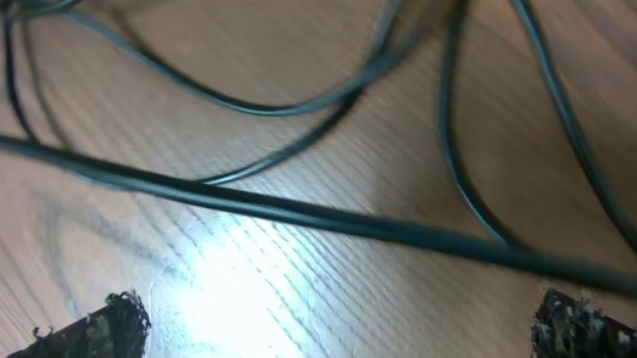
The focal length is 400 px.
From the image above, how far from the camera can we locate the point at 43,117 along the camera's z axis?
225 mm

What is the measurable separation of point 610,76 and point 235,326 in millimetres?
199

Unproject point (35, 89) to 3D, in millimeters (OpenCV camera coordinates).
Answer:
(-160, -51, 227)

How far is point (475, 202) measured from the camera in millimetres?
167

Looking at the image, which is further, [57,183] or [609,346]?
[57,183]

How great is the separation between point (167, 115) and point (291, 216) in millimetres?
84

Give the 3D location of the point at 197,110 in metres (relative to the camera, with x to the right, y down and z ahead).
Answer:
(-0.060, -0.034, 0.201)

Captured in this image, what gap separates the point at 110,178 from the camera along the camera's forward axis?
0.702 ft

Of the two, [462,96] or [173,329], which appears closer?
[462,96]

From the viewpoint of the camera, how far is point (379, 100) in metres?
0.178

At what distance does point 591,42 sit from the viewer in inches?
6.15

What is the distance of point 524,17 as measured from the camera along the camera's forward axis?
16.2 centimetres

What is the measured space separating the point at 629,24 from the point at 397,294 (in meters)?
0.144

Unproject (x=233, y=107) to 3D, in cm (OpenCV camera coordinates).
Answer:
(-4.1, -3.5, 19.5)

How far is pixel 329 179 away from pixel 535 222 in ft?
0.295

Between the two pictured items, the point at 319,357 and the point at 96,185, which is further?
the point at 96,185

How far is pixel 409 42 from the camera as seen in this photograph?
0.572 ft

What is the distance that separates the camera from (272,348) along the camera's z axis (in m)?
0.190

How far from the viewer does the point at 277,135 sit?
0.190 meters

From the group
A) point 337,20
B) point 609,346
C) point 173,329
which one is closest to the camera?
point 609,346

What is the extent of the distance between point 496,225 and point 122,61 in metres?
0.203

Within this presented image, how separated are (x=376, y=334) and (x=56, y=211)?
0.187m

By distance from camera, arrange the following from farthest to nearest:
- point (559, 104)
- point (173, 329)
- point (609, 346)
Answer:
point (173, 329), point (559, 104), point (609, 346)
